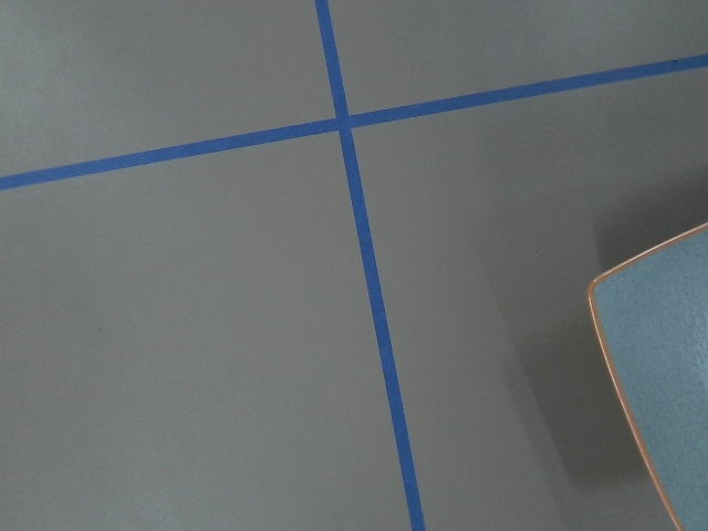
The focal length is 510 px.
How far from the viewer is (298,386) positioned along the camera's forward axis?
385 millimetres

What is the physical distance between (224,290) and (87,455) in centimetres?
15.7

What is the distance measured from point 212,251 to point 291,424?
0.468 feet

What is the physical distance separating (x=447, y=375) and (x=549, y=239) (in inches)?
5.14

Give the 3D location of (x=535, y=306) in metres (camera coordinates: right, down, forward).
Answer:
(0.139, 0.030, 0.392)

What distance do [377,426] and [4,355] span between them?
283mm

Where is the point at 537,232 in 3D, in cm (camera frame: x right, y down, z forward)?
(14.1, -2.7, 39.5)

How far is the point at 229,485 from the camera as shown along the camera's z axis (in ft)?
1.248

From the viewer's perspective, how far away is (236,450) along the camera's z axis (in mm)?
382

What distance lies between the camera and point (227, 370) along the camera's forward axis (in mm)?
385

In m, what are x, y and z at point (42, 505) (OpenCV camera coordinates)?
(-0.230, 0.175, 0.376)

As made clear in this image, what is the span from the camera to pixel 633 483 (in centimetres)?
38.6

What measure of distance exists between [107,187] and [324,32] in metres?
0.204

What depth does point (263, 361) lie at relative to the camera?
1.265ft

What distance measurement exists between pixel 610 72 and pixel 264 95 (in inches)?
10.66

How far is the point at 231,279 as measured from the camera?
0.388 metres

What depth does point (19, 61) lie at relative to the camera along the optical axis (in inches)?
15.43

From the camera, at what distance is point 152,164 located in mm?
391
